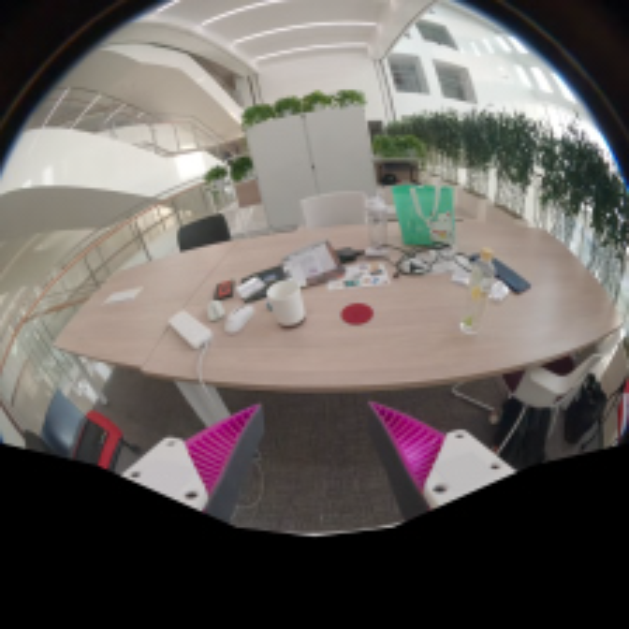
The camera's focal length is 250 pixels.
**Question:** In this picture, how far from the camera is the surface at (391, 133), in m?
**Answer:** 4.662

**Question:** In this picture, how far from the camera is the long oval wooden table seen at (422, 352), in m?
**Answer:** 0.537

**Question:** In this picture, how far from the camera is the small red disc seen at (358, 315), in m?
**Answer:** 0.683

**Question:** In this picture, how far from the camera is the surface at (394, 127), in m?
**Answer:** 4.426

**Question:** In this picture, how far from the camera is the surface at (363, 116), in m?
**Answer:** 2.281

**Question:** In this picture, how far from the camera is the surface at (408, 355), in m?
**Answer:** 0.541

